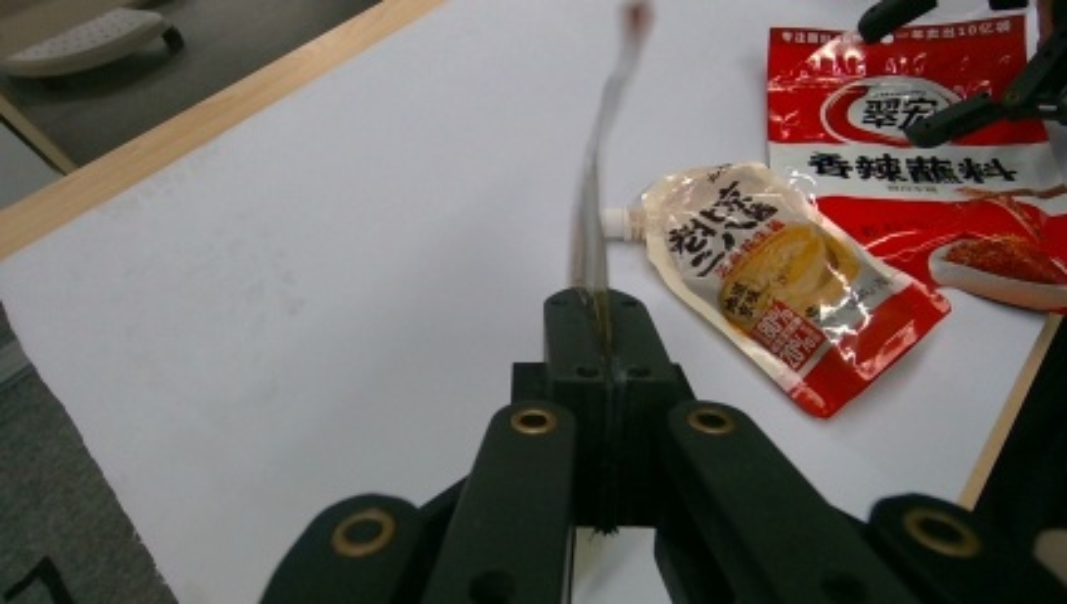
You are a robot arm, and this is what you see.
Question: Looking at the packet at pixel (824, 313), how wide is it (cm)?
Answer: About 8.5 centimeters.

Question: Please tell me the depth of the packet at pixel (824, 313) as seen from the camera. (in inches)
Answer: About 10.3 inches.

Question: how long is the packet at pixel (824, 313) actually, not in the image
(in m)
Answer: About 0.156 meters.

